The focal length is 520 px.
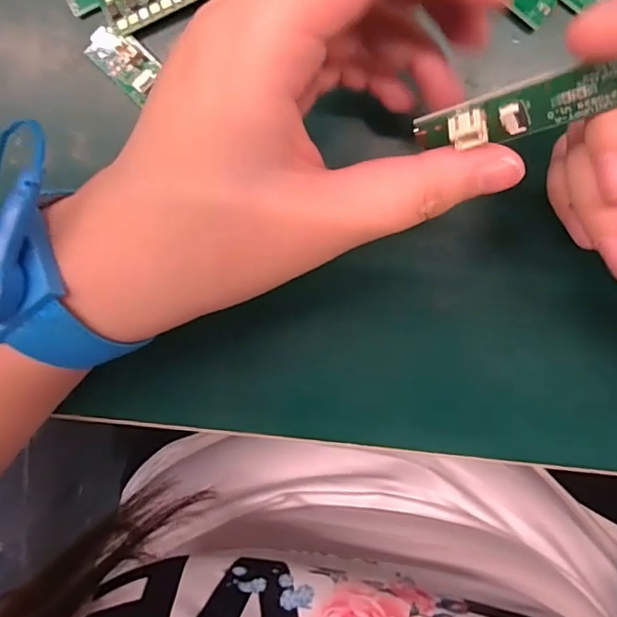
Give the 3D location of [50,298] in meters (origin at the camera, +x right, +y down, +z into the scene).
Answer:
(-0.063, -0.004, 0.143)

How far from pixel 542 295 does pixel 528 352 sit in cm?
2.7

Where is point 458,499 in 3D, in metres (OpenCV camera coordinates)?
(0.086, 0.105, 0.297)

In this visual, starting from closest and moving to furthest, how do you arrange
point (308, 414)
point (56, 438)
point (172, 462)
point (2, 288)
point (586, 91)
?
point (586, 91) → point (2, 288) → point (308, 414) → point (172, 462) → point (56, 438)

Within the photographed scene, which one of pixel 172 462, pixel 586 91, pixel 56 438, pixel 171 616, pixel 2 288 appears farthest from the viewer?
pixel 56 438

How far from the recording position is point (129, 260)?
14.4 centimetres

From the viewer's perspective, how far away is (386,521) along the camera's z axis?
0.280 meters

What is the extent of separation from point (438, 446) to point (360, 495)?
0.078 m

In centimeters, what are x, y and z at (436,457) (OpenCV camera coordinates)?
(7.6, 8.5, 30.8)

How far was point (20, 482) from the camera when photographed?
0.503 m

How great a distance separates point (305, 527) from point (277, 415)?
2.85 inches

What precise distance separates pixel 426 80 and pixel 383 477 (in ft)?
0.726

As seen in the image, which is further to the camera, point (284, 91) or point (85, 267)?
point (85, 267)

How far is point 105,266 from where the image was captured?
146 mm

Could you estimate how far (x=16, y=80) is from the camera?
0.218 meters

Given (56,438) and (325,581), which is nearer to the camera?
(325,581)

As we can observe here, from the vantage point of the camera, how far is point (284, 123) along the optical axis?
11.6 cm

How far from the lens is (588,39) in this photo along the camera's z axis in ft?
0.312

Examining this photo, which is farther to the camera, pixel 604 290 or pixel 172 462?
pixel 172 462

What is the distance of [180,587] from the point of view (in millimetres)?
200

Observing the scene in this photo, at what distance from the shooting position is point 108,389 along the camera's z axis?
21.6 cm

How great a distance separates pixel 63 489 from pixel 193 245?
18.28 inches

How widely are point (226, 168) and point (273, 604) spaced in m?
0.154
